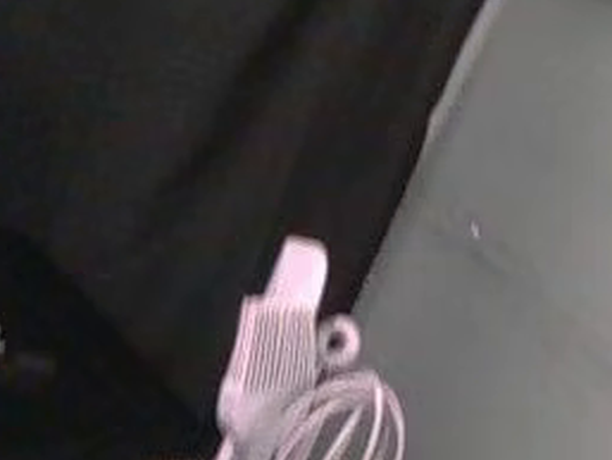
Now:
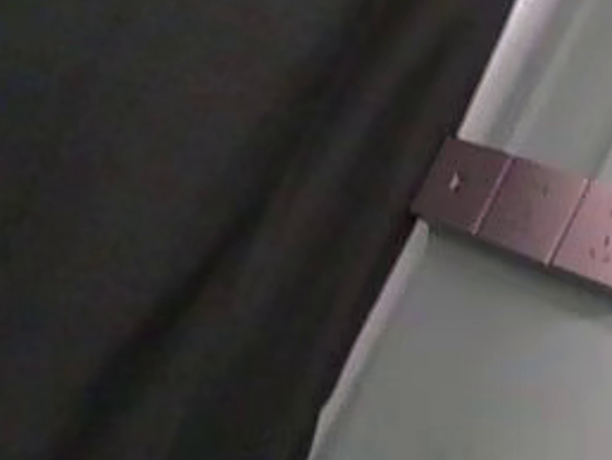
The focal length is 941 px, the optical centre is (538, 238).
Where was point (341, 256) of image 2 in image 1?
out of view
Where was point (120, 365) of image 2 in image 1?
[251, 68]
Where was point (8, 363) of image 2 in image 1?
[155, 65]
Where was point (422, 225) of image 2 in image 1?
out of view
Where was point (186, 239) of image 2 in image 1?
out of view
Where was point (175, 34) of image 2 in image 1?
out of view
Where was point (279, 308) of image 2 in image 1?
[391, 15]
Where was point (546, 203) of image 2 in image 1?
out of view
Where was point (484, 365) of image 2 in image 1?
[583, 75]
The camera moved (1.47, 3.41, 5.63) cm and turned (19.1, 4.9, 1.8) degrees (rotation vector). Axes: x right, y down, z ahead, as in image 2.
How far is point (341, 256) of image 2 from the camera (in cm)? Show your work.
Same point in image 1: out of view, so can't triangulate
Depth ≈ 89.8 cm
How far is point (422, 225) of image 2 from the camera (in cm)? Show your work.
Same point in image 1: out of view, so can't triangulate
Depth ≈ 93.9 cm
